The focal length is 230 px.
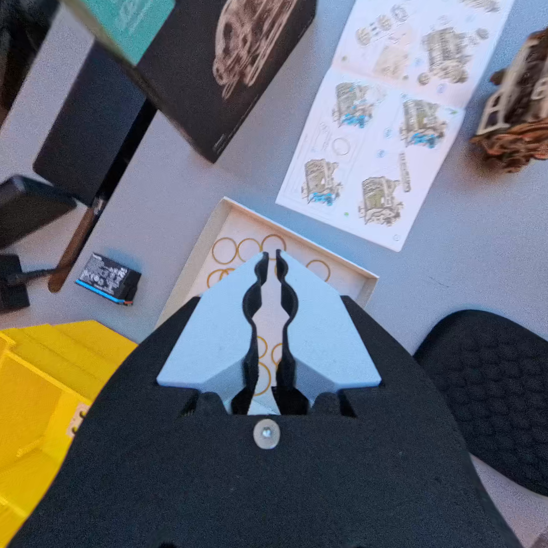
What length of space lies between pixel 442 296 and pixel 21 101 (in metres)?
0.55

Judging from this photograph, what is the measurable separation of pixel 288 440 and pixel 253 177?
253 millimetres

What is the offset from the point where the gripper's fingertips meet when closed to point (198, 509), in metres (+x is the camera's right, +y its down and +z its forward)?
(-0.013, 0.056, -0.112)

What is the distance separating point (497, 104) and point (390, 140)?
0.08 metres

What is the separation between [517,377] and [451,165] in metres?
0.21

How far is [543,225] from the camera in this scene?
0.22 meters

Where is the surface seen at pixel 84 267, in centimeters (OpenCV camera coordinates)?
(-21.0, -0.7, 25.6)

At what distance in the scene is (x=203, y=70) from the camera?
0.17 meters

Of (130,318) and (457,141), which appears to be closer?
(457,141)

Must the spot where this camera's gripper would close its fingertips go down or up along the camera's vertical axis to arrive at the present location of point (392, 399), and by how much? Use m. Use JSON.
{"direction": "down", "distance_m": 0.047}

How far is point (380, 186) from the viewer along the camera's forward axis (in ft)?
0.78

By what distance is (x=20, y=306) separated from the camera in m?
0.28

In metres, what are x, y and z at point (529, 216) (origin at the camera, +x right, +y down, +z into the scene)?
(0.249, -0.056, 0.224)

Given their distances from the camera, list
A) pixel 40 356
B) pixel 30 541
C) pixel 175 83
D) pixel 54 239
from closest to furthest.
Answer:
pixel 30 541, pixel 175 83, pixel 40 356, pixel 54 239

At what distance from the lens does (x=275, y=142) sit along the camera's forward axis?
25.3 centimetres

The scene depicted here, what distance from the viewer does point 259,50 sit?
0.677 ft

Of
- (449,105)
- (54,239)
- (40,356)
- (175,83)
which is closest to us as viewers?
(175,83)

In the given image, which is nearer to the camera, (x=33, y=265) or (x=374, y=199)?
(x=374, y=199)

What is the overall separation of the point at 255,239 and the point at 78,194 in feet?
0.75

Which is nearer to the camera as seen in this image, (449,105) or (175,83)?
(175,83)

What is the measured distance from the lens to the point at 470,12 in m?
0.23

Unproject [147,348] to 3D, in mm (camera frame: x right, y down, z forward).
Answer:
(-41, 24, 74)

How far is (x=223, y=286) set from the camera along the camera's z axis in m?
0.10

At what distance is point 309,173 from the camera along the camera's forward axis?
247 mm

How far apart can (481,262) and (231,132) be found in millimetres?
291

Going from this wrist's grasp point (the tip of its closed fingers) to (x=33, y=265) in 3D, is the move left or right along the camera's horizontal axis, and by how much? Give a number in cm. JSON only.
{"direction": "left", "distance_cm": 30.2}

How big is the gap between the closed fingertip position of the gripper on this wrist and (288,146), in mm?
160
